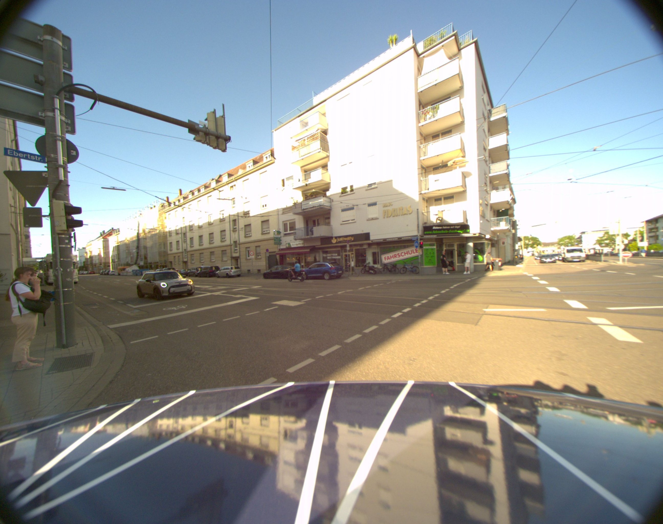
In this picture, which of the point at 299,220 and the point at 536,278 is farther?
the point at 299,220

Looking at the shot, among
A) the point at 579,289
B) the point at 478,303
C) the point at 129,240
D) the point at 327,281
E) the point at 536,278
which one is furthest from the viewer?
the point at 129,240

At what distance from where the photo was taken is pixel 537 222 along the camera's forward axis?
3018 cm

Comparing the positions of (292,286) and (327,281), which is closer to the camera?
(292,286)

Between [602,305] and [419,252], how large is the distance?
1380 cm

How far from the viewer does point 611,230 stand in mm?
26907

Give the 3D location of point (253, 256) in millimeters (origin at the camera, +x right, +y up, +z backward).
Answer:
(-10226, 1047, -30189)

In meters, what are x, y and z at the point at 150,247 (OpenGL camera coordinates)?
(-43.70, 4.05, -55.84)

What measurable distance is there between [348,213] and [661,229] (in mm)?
115431

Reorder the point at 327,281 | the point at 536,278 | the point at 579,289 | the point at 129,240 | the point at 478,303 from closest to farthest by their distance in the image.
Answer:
the point at 478,303, the point at 579,289, the point at 536,278, the point at 327,281, the point at 129,240

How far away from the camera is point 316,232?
23.4 m

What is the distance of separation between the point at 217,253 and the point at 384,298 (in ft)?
123

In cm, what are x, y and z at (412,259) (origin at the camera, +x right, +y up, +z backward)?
(707, 49, -2050)

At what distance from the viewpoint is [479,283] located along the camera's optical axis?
12516 mm

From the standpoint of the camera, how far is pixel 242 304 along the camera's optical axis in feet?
31.7

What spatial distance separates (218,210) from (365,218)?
92.2 ft

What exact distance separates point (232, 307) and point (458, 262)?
2288 centimetres

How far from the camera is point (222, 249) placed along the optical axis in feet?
125

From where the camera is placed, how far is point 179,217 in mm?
48868

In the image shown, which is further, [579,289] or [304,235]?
[304,235]

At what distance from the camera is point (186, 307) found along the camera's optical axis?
979 centimetres

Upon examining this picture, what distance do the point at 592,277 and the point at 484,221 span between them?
904 cm

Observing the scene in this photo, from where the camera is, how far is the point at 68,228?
4.59 m
